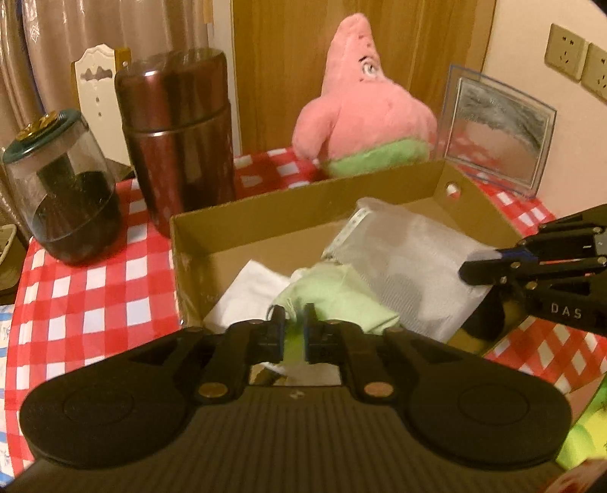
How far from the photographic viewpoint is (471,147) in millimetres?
373

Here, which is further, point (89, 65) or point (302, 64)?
point (89, 65)

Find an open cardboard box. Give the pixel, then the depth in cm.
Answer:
[266,212], 27.7 cm

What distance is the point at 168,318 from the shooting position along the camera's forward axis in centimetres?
23.7

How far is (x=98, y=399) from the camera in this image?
4.6 centimetres

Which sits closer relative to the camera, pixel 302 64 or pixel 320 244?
pixel 320 244

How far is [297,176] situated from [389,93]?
16.5 centimetres

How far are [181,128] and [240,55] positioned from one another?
17.2 centimetres

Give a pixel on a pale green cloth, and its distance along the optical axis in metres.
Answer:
(334,296), 0.165 metres

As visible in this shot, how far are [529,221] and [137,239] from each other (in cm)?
56.9

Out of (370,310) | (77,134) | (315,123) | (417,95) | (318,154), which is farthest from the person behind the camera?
(417,95)

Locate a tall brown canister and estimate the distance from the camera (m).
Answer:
(178, 129), 0.218 m

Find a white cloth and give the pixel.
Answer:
[250, 288]

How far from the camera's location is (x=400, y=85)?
0.412m

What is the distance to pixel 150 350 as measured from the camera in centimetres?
7.3

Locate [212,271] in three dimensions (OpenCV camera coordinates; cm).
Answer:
(-8.3, 3.2, 27.3)

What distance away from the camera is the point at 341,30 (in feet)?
0.976

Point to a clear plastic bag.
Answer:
(402, 266)

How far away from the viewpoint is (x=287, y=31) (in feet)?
0.985

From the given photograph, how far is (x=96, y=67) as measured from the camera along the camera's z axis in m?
0.562

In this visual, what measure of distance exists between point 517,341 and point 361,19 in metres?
0.432

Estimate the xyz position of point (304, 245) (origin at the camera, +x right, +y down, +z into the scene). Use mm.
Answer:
(8, 6, 298)

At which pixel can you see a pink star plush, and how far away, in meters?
(364,114), 0.283 meters
